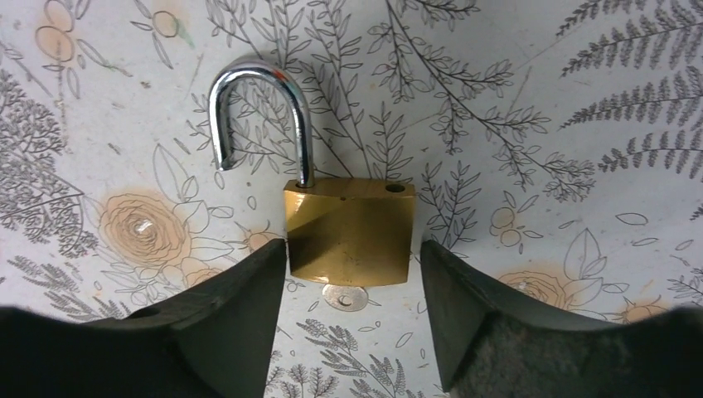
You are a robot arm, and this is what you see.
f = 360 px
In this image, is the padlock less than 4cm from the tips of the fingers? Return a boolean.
true
